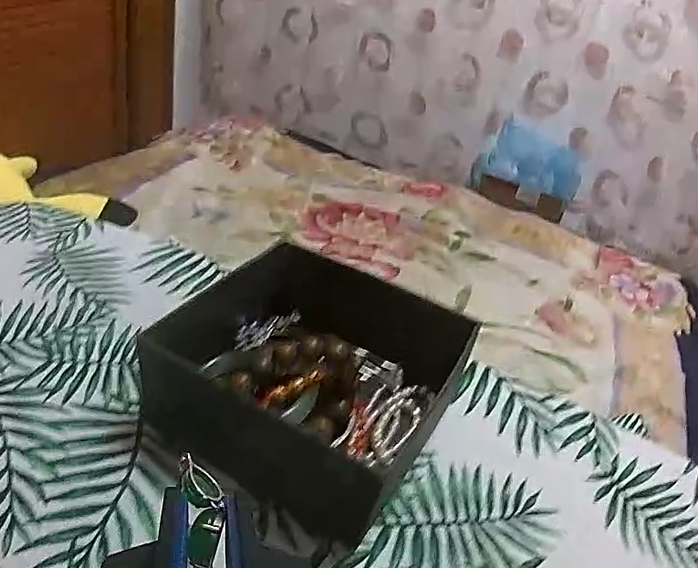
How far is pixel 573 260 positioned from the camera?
125.8cm

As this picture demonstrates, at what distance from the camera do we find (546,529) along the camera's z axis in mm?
259

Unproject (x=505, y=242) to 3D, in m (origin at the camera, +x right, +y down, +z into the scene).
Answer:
(0.364, -0.102, 1.263)

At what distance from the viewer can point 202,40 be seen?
221.2 centimetres

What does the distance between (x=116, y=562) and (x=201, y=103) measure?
8.220ft

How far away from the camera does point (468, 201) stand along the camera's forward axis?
1.394 metres

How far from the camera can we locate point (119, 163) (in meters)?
1.180

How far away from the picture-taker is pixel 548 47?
1.797 metres

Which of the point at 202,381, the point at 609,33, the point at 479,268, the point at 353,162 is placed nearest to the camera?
the point at 202,381

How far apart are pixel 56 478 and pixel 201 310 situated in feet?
0.365

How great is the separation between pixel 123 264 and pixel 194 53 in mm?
2167

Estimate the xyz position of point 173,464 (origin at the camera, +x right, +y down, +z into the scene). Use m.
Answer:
(-0.083, 0.086, 0.250)

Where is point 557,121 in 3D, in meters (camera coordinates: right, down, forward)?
(0.777, -0.595, 1.898)

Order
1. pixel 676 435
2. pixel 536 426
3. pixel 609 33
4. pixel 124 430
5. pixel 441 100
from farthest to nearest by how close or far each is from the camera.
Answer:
1. pixel 441 100
2. pixel 609 33
3. pixel 676 435
4. pixel 536 426
5. pixel 124 430

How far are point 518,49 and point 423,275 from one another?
123.6 cm

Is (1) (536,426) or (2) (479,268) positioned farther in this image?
(2) (479,268)

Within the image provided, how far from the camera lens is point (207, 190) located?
1.205m

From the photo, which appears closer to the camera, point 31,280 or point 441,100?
point 31,280

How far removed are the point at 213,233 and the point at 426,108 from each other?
127.9cm

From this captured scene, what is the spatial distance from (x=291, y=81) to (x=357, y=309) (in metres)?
2.036

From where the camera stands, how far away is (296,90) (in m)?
2.186

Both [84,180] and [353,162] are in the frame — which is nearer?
[84,180]

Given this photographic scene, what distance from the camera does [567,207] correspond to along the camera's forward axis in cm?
197.4
